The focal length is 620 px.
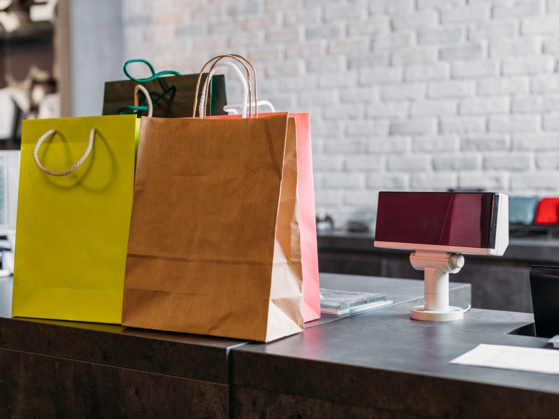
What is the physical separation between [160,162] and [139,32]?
301cm

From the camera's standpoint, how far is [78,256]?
102cm

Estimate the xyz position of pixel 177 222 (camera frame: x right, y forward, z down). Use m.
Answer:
(-0.15, 0.92, 0.02)

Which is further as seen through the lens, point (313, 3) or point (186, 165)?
point (313, 3)

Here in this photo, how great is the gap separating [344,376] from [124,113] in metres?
0.89

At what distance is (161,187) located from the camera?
3.08 feet

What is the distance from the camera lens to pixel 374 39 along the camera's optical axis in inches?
117

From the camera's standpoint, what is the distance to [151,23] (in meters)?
3.67

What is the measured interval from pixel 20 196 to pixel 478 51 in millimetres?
2198

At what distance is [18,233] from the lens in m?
1.07

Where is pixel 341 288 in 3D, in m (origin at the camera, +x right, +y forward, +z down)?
(0.14, 1.39, 0.18)

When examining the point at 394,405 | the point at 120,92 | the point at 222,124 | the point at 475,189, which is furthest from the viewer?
the point at 475,189

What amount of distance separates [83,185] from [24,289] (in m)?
0.21

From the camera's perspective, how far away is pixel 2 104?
353 centimetres

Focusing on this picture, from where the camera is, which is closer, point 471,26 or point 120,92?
point 120,92

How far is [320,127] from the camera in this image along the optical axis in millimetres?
3112

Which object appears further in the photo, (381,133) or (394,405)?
(381,133)

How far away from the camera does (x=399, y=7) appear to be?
289cm

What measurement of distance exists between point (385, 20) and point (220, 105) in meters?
1.98

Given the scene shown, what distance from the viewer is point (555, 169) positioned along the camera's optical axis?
255 centimetres

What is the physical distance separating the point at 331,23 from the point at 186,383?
2539mm

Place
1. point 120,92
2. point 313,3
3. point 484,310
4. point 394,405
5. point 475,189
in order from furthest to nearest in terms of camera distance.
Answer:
point 313,3, point 475,189, point 120,92, point 484,310, point 394,405

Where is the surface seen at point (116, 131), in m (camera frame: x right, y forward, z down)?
(-0.26, 0.99, -0.12)
